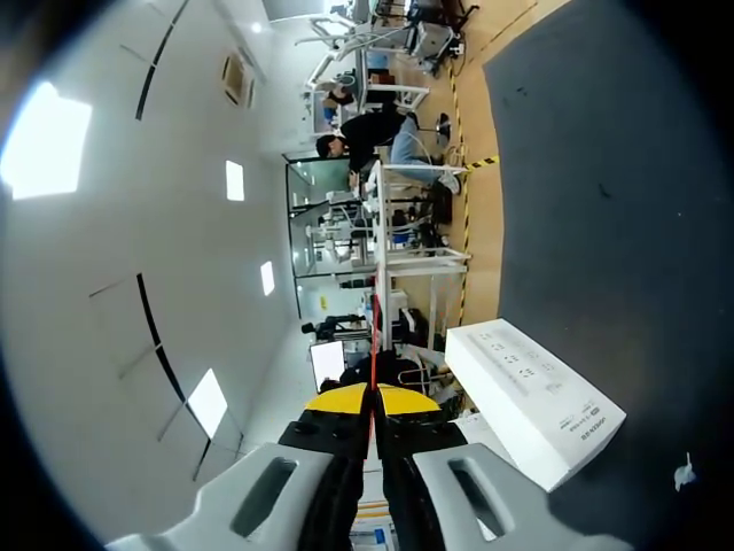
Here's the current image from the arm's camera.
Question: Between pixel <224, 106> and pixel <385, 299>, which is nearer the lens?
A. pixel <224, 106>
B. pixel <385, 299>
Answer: B

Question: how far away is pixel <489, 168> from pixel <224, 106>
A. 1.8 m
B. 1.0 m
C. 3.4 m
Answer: C

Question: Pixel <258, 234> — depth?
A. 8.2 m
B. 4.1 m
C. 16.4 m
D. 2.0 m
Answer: B

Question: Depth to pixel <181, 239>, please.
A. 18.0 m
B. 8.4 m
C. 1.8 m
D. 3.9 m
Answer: C

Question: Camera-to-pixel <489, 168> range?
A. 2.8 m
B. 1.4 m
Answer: B

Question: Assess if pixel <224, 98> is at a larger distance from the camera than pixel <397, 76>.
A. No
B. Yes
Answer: A

